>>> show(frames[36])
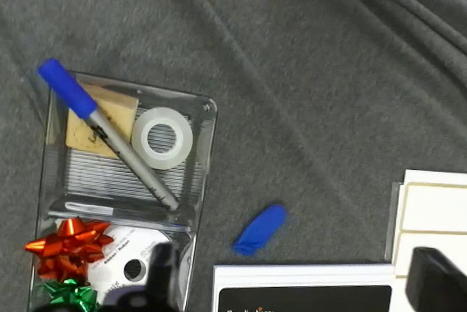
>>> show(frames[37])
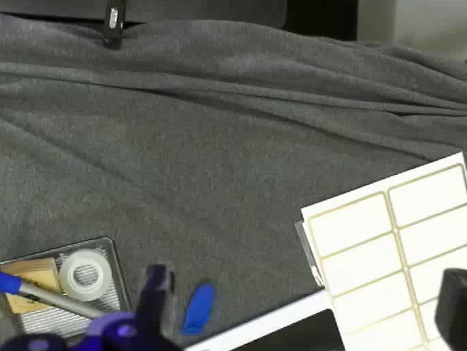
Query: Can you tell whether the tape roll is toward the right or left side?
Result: Left.
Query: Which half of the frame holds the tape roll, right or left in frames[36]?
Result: Left.
